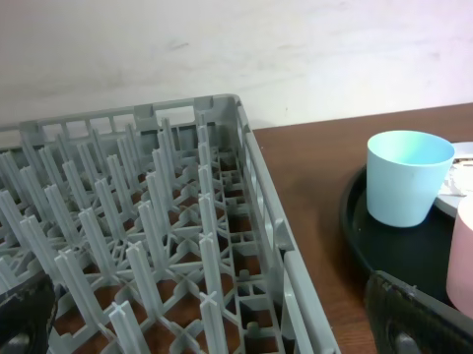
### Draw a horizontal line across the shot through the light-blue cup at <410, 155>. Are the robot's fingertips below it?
yes

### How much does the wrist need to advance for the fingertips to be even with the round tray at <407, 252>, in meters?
about 0.176 m

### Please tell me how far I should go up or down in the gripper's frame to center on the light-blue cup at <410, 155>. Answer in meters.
down: 0.057 m

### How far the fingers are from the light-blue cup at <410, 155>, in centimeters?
about 33.2 cm

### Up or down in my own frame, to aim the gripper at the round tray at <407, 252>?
down

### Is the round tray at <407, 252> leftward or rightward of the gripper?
right

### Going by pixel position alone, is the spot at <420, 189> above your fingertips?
yes

